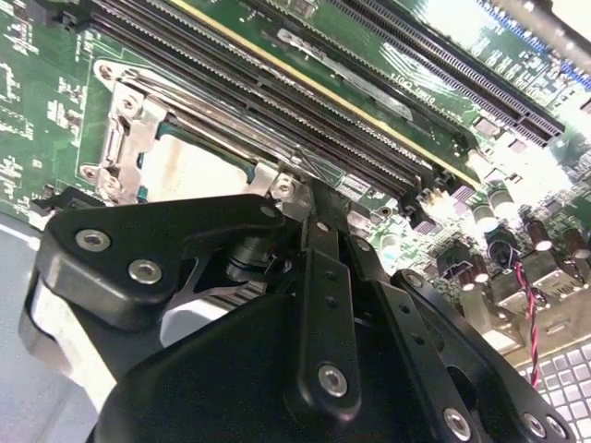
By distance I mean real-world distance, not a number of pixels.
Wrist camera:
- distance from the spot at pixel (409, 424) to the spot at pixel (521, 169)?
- They're about 11.4cm apart.
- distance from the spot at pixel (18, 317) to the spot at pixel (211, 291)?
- They're about 13.8cm apart.
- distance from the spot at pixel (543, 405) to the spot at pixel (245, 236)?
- They're about 8.7cm apart.
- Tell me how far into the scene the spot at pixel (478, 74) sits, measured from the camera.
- Maybe 11.1cm.
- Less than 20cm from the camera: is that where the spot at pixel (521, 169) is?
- Yes
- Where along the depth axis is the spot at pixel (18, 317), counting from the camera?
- I'd say 18.1cm.
